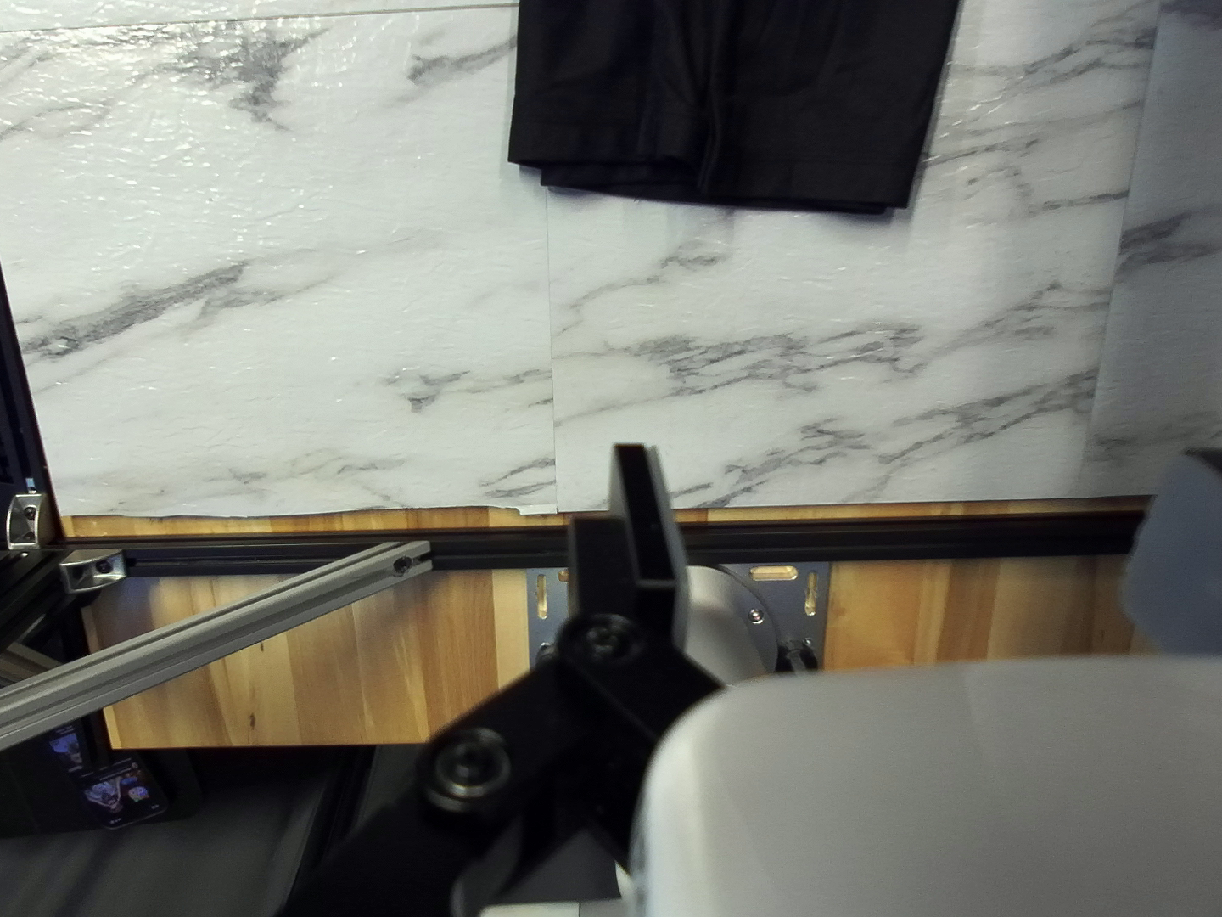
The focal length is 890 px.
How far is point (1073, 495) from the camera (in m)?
0.527
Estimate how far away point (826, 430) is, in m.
0.518
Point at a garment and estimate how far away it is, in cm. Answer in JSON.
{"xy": [748, 103], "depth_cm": 45.1}
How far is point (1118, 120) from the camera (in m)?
0.459
